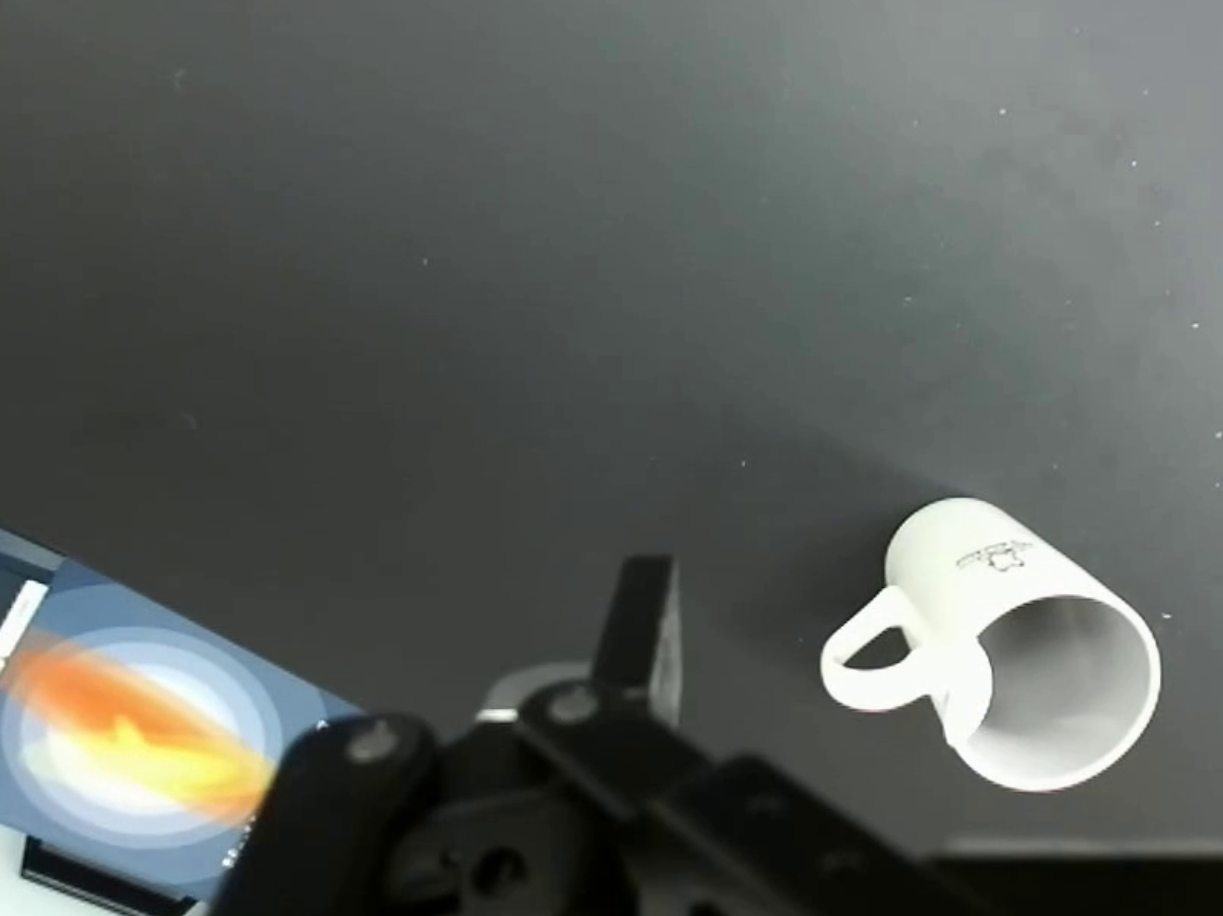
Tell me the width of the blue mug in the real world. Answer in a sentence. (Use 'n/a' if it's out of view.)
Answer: n/a
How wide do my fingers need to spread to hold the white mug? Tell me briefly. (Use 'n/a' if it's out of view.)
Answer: The white mug: about 8.5 cm.
